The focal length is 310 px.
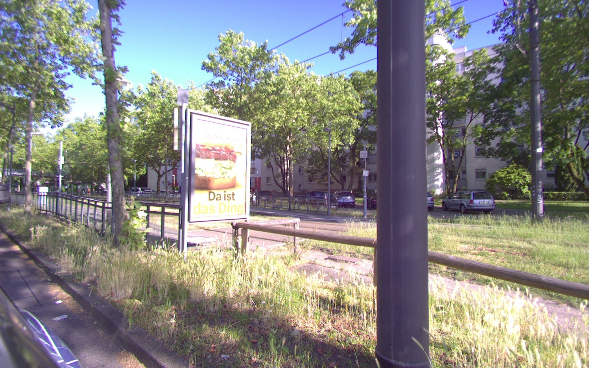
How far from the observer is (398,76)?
1947mm

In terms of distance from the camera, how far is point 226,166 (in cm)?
591

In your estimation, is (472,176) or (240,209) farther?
(472,176)

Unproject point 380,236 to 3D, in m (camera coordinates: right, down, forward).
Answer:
(2.57, 1.47, 8.66)

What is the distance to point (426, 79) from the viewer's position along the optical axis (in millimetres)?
1934

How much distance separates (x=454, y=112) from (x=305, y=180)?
2842 cm

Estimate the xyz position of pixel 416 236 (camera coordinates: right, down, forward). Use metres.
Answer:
(3.45, 1.43, 8.34)

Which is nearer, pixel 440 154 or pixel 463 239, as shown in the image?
pixel 463 239

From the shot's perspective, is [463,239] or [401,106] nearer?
[401,106]

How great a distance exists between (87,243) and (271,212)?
1072 cm

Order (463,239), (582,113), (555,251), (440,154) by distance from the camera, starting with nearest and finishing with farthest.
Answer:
(555,251) < (463,239) < (582,113) < (440,154)

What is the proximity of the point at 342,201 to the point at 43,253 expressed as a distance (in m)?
16.3

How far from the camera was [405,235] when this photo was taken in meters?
8.51

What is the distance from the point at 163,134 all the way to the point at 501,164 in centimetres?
3969

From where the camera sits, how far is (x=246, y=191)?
20.4 ft

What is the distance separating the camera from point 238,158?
613 cm

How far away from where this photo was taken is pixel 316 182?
5217cm

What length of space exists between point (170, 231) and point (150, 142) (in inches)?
1250

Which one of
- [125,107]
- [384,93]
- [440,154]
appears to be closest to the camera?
[384,93]

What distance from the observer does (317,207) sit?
17.0 metres

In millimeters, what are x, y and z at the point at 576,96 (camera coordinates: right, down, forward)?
(17790, -5235, 19010)

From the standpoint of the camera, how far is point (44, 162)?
61.5m

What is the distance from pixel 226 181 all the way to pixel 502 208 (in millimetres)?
24091
